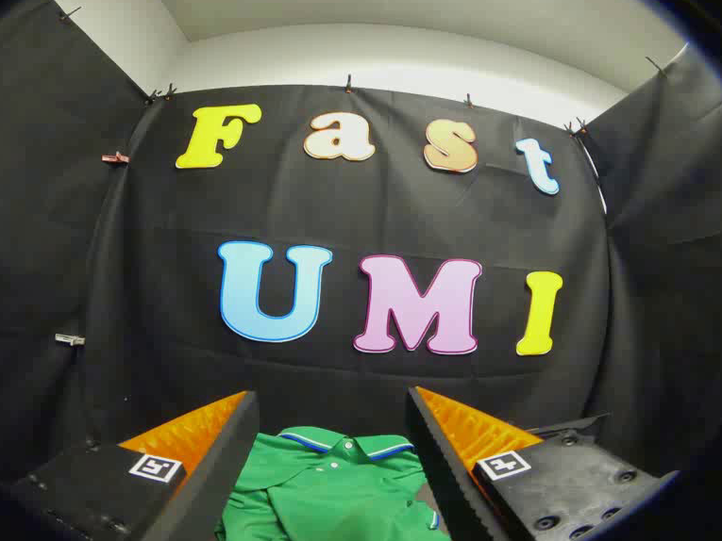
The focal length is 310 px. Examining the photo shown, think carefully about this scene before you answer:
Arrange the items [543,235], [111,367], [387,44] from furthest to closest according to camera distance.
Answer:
1. [387,44]
2. [543,235]
3. [111,367]

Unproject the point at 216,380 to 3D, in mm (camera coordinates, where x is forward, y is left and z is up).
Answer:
(735, 390, -351)

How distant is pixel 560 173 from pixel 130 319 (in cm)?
161.4

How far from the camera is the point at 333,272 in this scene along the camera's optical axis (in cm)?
82.7

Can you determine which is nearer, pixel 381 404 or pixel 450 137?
pixel 381 404

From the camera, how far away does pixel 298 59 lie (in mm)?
988

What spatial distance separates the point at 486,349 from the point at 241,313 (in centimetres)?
70.1

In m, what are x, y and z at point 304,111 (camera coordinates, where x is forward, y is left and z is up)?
(0.912, 0.182, 0.622)

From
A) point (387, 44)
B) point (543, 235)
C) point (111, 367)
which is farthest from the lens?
point (387, 44)

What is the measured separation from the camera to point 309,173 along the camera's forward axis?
0.869m

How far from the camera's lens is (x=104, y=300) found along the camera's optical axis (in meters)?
0.696

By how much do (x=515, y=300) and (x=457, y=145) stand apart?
24.11 inches

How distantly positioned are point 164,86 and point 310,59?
2.163ft

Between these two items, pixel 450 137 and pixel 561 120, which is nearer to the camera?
pixel 450 137

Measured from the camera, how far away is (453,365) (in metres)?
0.813

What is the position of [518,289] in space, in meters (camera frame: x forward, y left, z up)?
(0.868, -0.488, -0.070)

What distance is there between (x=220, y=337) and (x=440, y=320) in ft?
1.981

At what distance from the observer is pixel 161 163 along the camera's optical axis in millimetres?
820

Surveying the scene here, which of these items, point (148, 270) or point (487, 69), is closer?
point (148, 270)

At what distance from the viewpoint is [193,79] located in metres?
0.924

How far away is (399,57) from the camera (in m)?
1.038

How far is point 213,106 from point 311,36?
0.680m

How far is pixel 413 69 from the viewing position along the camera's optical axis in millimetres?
1027
